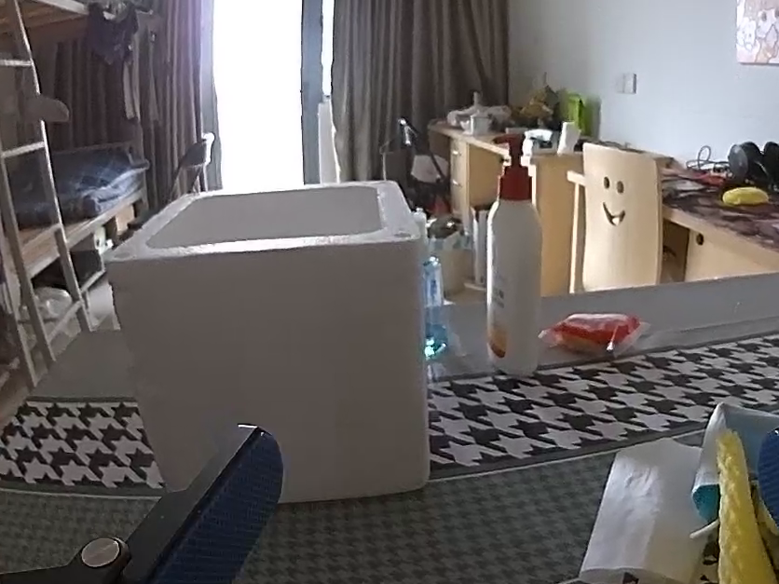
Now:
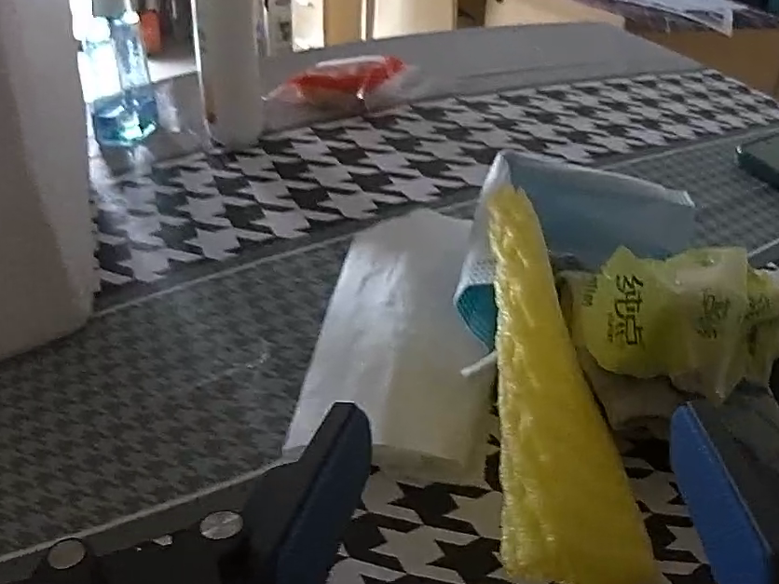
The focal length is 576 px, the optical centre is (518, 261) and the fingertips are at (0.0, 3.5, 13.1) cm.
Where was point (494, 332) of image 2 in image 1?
[716, 508]
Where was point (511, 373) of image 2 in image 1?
[727, 526]
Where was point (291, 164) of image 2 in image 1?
[561, 395]
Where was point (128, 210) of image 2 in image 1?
[439, 412]
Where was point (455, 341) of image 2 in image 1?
[687, 519]
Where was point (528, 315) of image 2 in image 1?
[737, 499]
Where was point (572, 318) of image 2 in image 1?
[757, 506]
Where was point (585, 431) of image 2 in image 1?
[762, 564]
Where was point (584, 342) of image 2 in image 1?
[763, 520]
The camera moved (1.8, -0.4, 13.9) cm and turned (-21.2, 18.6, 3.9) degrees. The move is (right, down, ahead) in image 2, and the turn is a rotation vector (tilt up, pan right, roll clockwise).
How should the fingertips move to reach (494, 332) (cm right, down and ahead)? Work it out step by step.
In image 1: (716, 508)
Lens distortion: too large to triangulate
Depth by eye ≈ 18.2 cm
Right of the camera = (x - centre x) · depth / focal length = (494 - 518) · 18.2 / 576 = -0.8 cm
Down from the camera = (y - centre y) · depth / focal length = (332 - 261) · 18.2 / 576 = 2.2 cm
From the fingertips = (right, down, depth) - fingertips = (-0.8, 2.2, 18.2) - (0.0, 3.5, 13.1) = (-0.8, -1.3, 5.1) cm
Is that point where the fingertips would close? no
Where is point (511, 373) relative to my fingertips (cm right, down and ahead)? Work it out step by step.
In image 1: (727, 526)
Lens distortion: too large to triangulate
Depth by eye ≈ 12.5 cm
Right of the camera = (x - centre x) · depth / focal length = (511 - 518) · 12.5 / 576 = -0.2 cm
Down from the camera = (y - centre y) · depth / focal length = (373 - 261) · 12.5 / 576 = 2.4 cm
From the fingertips = (right, down, depth) - fingertips = (-0.2, 2.4, 12.5) - (0.0, 3.5, 13.1) = (-0.2, -1.1, -0.6) cm
Is that point where the fingertips would close? maybe
